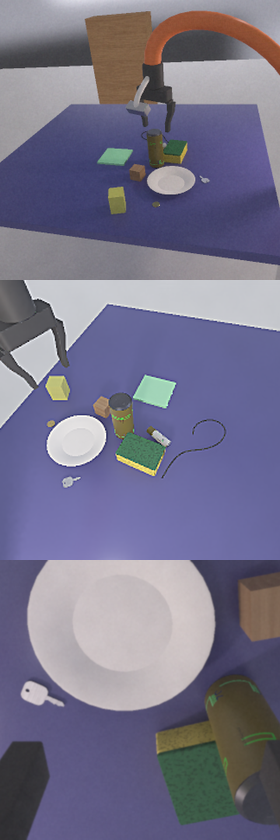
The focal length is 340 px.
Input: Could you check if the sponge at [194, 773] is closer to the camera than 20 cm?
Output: Nope
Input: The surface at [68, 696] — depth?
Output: 33 cm
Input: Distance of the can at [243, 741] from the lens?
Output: 24 cm
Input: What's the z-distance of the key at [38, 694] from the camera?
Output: 33 cm
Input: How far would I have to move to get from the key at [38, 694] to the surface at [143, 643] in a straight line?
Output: 11 cm
